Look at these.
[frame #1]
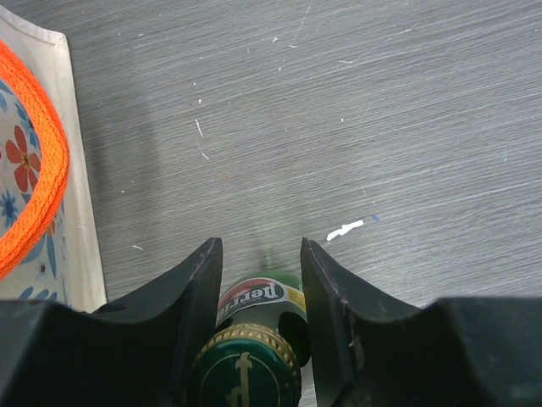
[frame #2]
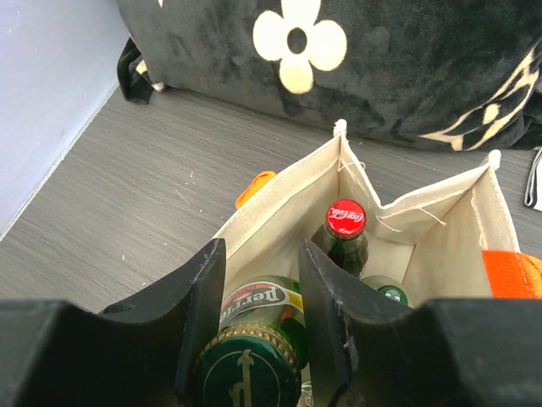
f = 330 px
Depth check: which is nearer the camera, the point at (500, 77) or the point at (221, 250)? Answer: the point at (221, 250)
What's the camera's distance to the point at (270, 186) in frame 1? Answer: roughly 27.6 cm
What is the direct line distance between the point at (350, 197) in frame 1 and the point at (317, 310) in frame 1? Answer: roughly 18.4 cm
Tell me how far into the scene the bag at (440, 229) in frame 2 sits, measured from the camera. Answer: roughly 31.6 cm
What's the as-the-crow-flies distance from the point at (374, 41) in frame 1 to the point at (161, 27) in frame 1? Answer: roughly 19.4 cm
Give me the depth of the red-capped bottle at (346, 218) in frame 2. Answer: roughly 22.3 cm
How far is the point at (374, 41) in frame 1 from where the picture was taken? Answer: roughly 28.7 cm
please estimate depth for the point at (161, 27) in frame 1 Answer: roughly 30.7 cm
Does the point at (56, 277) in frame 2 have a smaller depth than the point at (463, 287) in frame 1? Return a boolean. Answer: false
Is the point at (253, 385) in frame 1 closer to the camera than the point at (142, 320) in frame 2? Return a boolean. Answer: false
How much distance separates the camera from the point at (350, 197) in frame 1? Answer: roughly 26.8 cm
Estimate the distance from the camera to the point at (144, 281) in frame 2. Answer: roughly 48.9 cm
